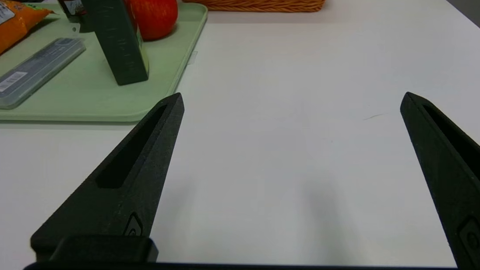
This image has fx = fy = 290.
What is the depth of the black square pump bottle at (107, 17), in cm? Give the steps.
True span ≈ 3.7 cm
Endpoints: (91, 23), (131, 10)
Span in pixels = √((131 − 91)² + (23 − 10)²) = 42 px
Depth = focal length × true span / span in pixels = 290 × 3.7 / 42 = 25.5 cm
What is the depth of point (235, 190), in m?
0.213
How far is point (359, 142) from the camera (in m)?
0.247
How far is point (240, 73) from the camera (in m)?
0.327
